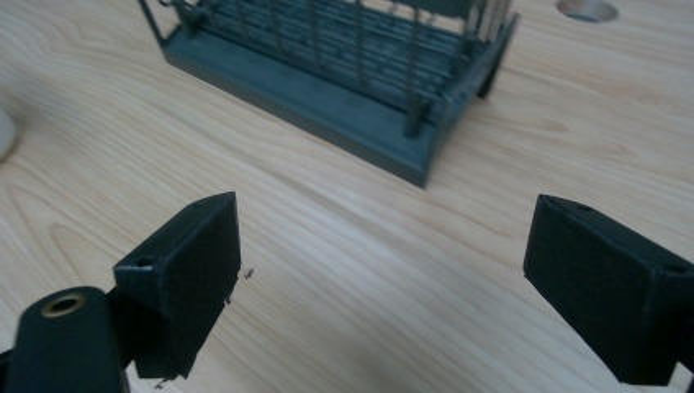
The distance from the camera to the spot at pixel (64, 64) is 28.8 cm.
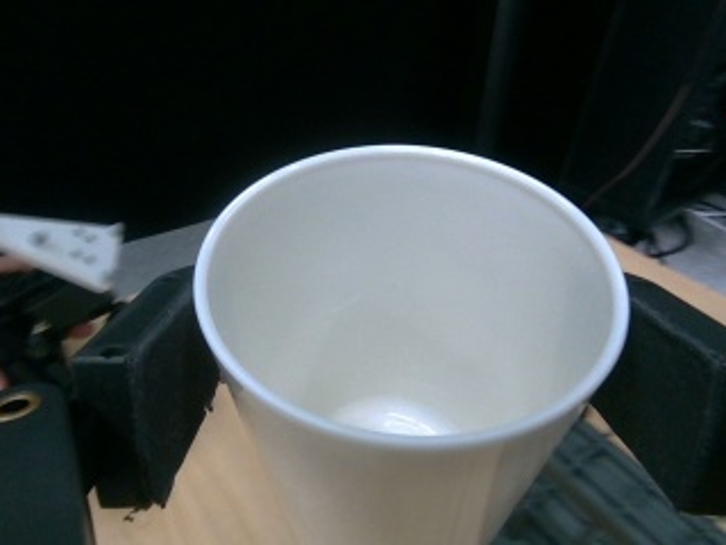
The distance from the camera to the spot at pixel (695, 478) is 7.2 cm.
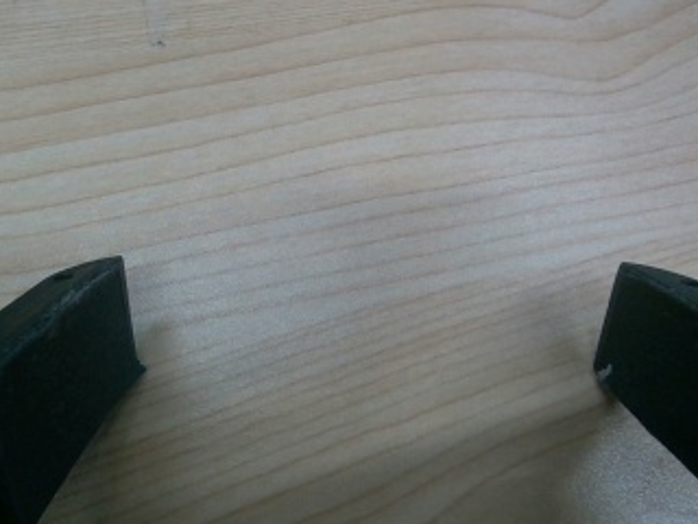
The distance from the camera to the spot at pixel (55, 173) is 11.8 cm.
